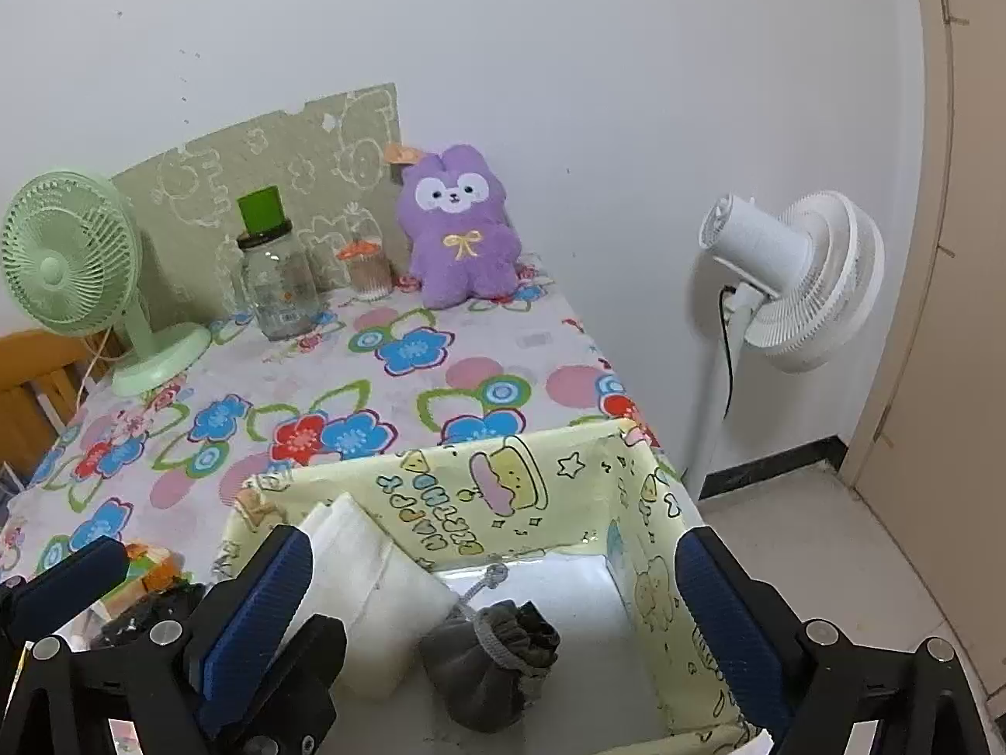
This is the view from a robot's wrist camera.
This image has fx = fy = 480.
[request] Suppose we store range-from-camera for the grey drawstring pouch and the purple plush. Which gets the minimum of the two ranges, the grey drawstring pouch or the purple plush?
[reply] the grey drawstring pouch
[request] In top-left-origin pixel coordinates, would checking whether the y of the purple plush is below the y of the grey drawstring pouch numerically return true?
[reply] yes
